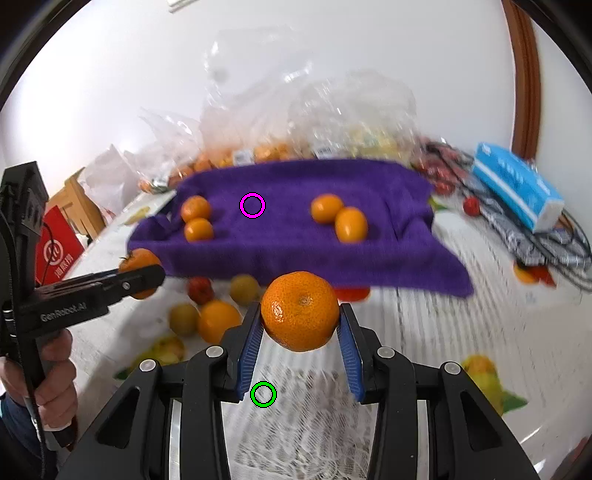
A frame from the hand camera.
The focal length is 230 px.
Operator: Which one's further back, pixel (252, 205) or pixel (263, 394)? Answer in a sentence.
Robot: It would be pixel (252, 205).
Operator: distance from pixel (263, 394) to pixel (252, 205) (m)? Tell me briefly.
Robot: Close to 0.244 meters.
